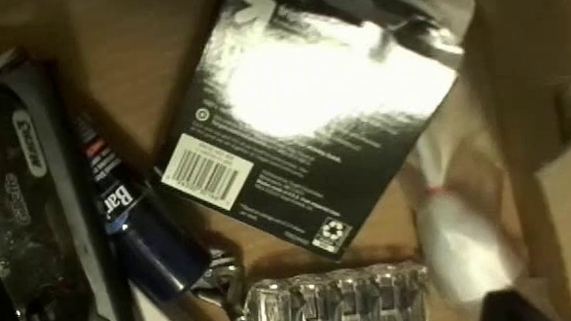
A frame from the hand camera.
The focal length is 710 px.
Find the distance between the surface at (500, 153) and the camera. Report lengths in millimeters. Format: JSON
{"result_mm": 330}
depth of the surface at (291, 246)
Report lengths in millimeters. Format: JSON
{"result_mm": 333}
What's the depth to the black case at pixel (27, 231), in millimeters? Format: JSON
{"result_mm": 272}
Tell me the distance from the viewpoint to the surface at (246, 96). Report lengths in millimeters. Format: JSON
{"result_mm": 292}
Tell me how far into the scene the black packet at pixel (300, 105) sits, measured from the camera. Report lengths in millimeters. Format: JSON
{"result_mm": 294}
